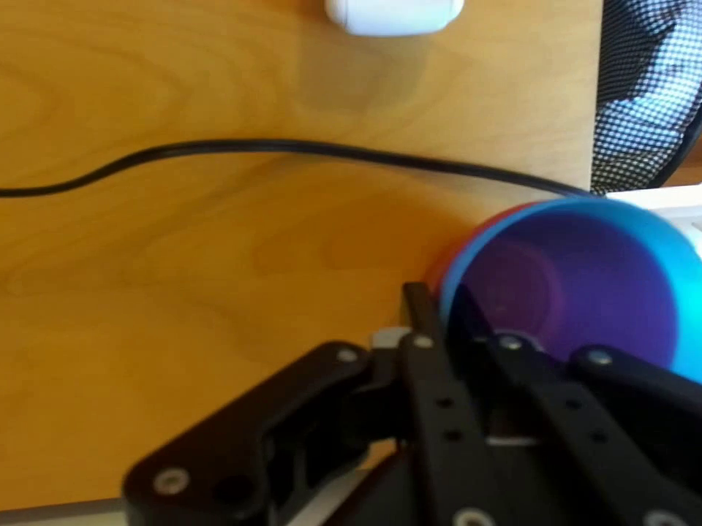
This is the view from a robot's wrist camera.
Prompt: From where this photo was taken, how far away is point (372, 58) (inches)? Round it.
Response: It's roughly 9 in from the lens.

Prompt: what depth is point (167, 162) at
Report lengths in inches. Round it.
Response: 9 in or so.

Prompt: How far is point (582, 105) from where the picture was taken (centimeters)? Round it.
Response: Estimated at 24 cm.

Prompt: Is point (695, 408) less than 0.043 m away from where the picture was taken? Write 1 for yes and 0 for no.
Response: 0

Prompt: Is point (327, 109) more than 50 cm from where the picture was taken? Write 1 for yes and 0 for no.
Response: 0

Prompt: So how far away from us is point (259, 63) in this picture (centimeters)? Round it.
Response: It's roughly 22 cm from the lens.

